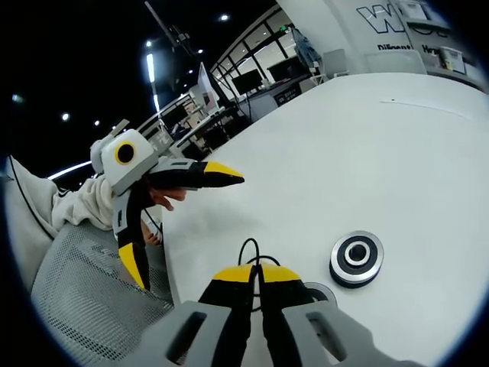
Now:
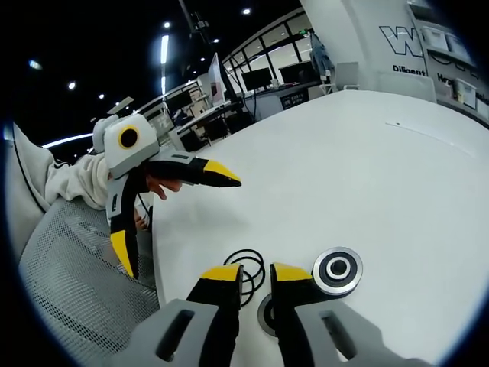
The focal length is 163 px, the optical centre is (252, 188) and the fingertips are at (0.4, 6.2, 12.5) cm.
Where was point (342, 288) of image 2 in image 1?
[363, 275]
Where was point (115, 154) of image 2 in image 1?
[115, 170]
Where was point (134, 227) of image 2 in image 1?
[142, 240]
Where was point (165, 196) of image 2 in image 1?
[172, 207]
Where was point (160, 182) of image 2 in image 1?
[164, 193]
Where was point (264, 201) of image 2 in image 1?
[272, 197]
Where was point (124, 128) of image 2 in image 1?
[119, 144]
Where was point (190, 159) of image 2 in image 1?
[189, 164]
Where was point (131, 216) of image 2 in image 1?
[138, 229]
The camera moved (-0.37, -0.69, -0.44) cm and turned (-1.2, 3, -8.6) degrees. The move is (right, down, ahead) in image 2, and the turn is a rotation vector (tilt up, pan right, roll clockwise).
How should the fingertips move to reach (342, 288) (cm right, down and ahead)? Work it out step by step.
Same point in image 1: (363, 275)
Lens distortion: too large to triangulate
Estimated depth ≈ 8.7 cm
Right of the camera ≈ 6.4 cm
Down from the camera ≈ 7.2 cm
From the fingertips = (right, down, depth) - fingertips = (6.4, 7.2, 8.7) - (0.4, 6.2, 12.5) = (6.0, 1.0, -3.8) cm
Between the fingers? no
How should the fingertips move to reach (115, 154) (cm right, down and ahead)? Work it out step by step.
Same point in image 1: (115, 170)
Lens distortion: too large to triangulate
Estimated depth ≈ 13.9 cm
Right of the camera ≈ -16.3 cm
Down from the camera ≈ -4.1 cm
From the fingertips = (right, down, depth) - fingertips = (-16.3, -4.1, 13.9) - (0.4, 6.2, 12.5) = (-16.7, -10.3, 1.4) cm
Between the fingers? no
